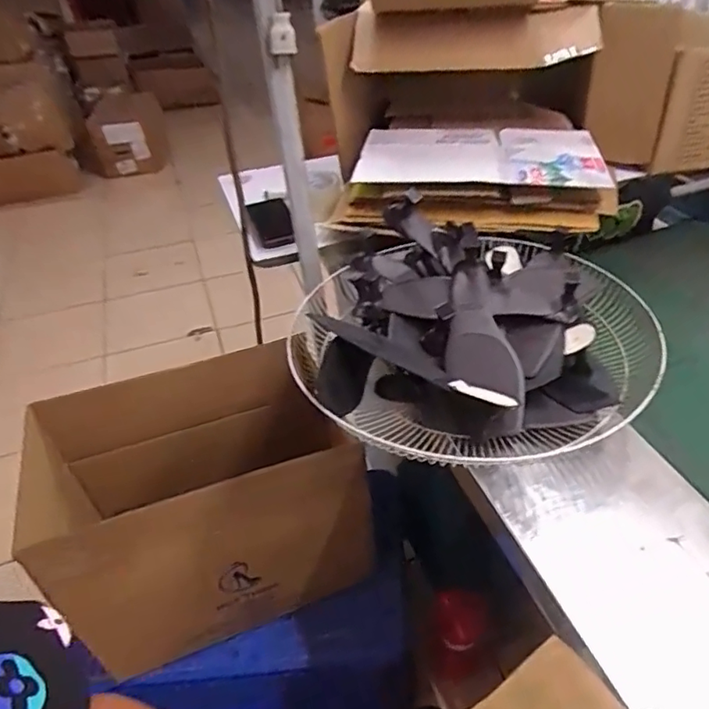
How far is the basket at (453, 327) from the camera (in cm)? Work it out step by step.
Edges: (312, 289), (634, 418)
Physical size ≈ 43.4 cm
Size in pixels = sqrt((634 - 312)^2 + (418 - 289)^2) = 347 px
Focal length ≈ 550 px
Distance from the camera = focal length * physical size / size in pixels = 550 * 43.4 / 347 = 68.8 cm
